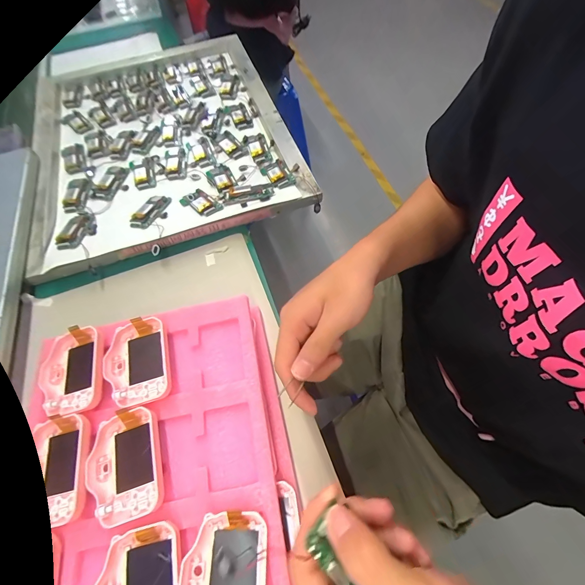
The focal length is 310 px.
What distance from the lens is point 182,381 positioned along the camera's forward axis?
30.8 centimetres

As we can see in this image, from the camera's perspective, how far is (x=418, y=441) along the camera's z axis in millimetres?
412

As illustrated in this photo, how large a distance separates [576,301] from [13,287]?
1.873ft

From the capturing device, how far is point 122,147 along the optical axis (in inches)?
21.33

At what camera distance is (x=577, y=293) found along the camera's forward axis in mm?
188

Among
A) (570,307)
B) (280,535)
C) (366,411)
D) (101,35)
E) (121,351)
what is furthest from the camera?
(101,35)

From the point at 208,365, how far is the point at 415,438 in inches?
11.47

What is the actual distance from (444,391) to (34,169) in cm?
68.9

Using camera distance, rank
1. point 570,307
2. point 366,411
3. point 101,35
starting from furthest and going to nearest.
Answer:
1. point 101,35
2. point 366,411
3. point 570,307

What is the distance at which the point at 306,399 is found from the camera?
0.883ft

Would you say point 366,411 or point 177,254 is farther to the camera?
point 366,411

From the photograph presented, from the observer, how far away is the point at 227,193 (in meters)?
0.45

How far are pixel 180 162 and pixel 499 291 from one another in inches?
19.50

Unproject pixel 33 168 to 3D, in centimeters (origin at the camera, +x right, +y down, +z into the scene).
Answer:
(-40.2, -19.3, 48.3)

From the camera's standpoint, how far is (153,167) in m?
0.51

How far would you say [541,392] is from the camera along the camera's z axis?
0.25 metres

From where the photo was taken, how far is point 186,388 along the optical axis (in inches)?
11.97

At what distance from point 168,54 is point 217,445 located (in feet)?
2.47

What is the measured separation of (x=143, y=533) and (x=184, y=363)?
0.14 meters

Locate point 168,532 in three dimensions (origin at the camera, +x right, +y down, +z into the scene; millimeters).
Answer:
(-98, 189, 245)

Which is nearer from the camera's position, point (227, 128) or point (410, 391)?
point (410, 391)

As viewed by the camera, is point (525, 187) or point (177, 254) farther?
point (177, 254)

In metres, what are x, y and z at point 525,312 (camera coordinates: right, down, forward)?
(0.167, 0.014, 0.223)
